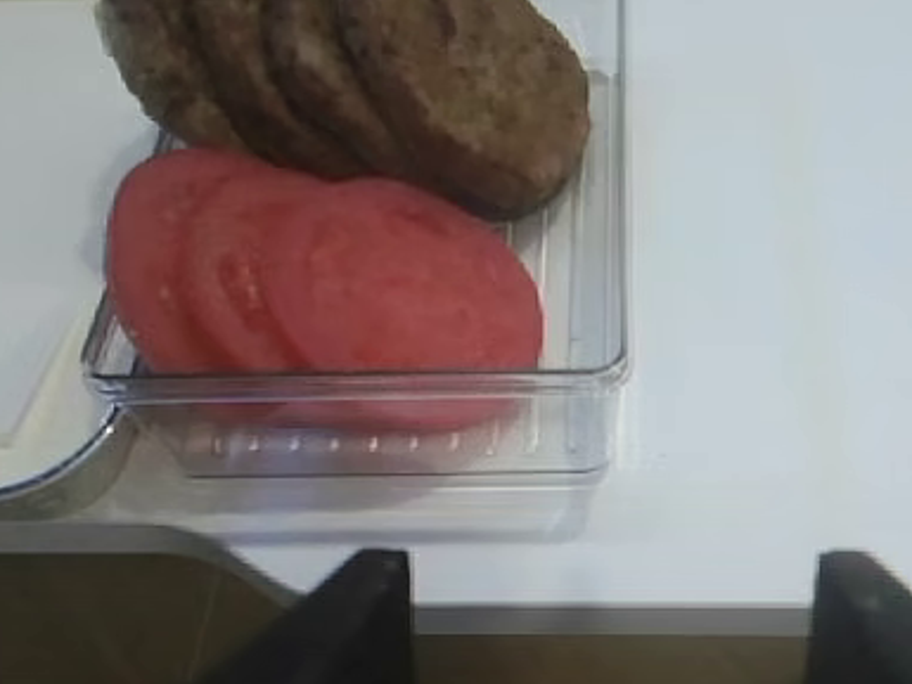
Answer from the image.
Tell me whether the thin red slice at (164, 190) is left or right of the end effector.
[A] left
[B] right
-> A
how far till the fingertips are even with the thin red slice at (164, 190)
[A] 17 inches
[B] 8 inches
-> B
